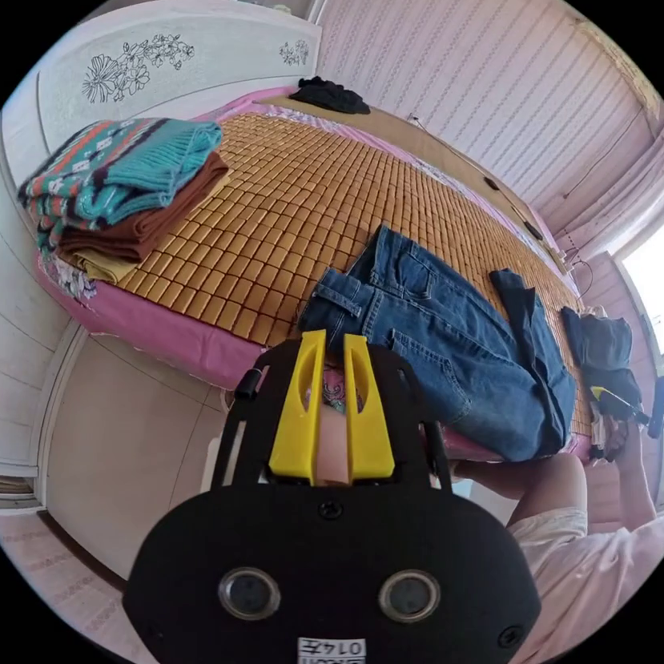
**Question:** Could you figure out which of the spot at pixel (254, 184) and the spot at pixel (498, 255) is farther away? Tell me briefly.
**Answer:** I'd go with the spot at pixel (498, 255).

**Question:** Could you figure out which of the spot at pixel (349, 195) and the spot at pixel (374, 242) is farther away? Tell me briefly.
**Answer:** I'd go with the spot at pixel (349, 195).

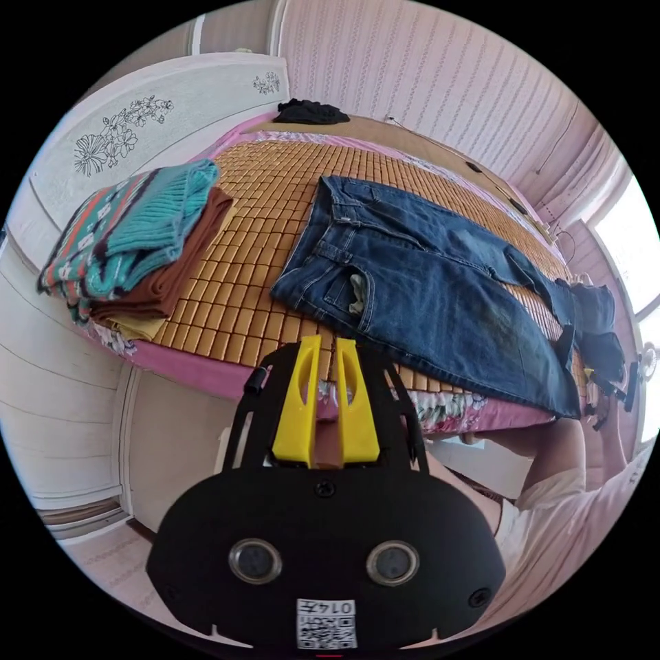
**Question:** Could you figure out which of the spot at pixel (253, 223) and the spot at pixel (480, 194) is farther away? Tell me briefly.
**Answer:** I'd go with the spot at pixel (480, 194).

